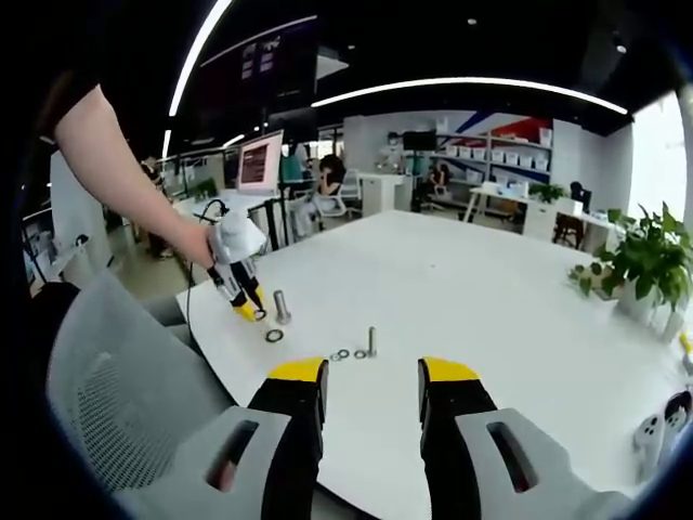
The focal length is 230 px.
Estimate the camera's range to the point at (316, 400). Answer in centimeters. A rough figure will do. I'd estimate 7 cm.
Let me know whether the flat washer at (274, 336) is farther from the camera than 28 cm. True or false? true
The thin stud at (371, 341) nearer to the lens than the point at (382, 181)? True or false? true
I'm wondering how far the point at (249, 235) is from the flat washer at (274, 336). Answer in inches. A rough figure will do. I'd say 8 in.
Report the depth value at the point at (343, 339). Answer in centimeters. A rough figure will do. I'd say 38 cm.
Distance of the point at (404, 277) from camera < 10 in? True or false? false
